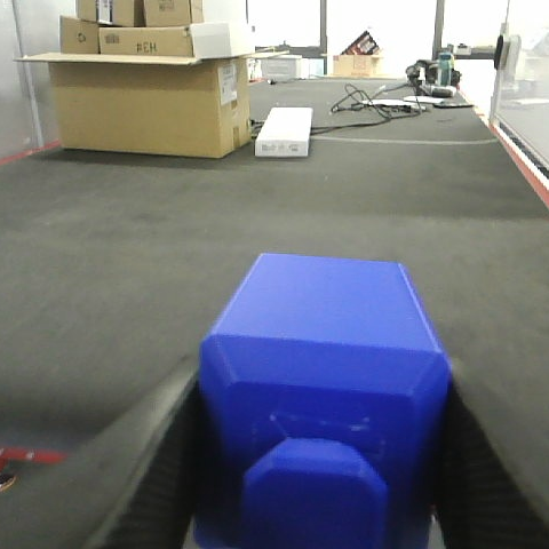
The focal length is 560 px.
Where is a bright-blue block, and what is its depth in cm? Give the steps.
Pixel: (321, 349)
Endpoints: (202, 389), (441, 410)
Apparent size = sqrt((441 - 202)^2 + (410 - 389)^2) = 240 px
Physical size: about 4.3 cm
Distance = focal length * physical size / apparent size = 560 * 4.3 / 240 = 10.0 cm
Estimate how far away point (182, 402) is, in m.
0.097
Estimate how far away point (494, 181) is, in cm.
129.5
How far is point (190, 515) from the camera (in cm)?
10.1
